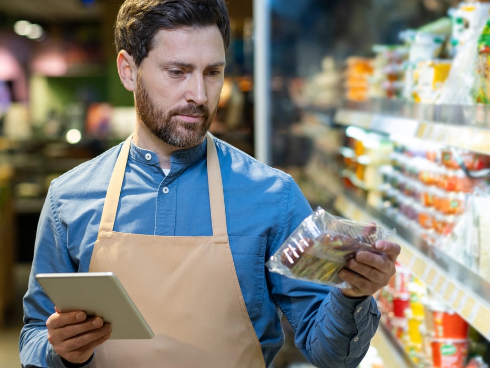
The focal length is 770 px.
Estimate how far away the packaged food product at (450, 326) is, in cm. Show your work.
Edges: (433, 325), (468, 325)
True size ~ 10.2 cm
Size in the image = 468 - 433 = 35 px
Distance from the camera = focal length * true size / size in the image = 770 * 10.2 / 35 = 224.4 cm
